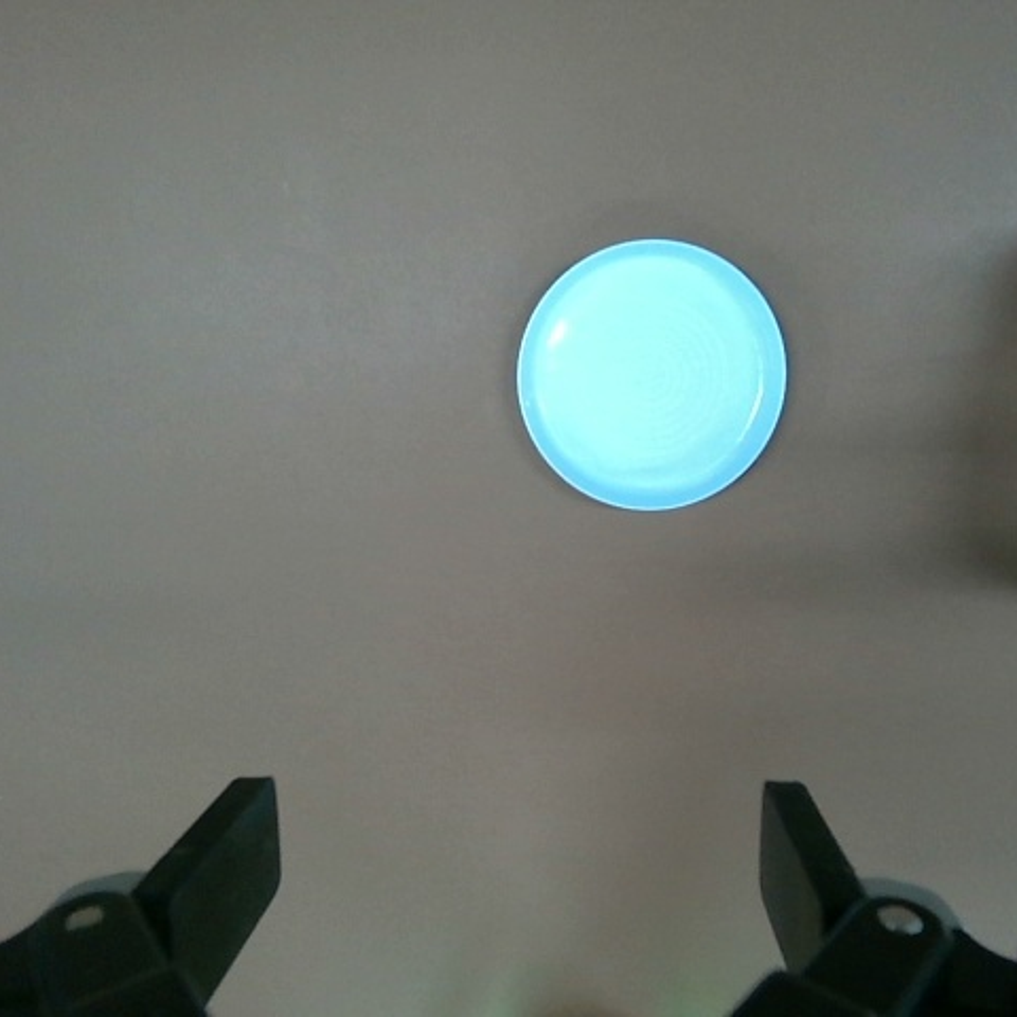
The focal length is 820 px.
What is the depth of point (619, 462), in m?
0.596
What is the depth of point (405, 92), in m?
0.561
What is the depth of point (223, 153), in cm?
57.6
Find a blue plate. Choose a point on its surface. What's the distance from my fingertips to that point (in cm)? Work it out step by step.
Where the fingertips would meet: pixel (518, 828), depth ~ 16.4 cm
Blue plate: pixel (651, 369), depth ~ 58.2 cm
Forward = object depth - fingertip depth = 58.2 - 16.4 = 41.8 cm
Right of the fingertips ~ 6.8 cm
Down from the fingertips ~ -16.7 cm
Straight-line distance = sqrt(forward**2 + right**2 + down**2) = sqrt(41.8**2 + 6.8**2 + (-16.7)**2) = 45.5 cm
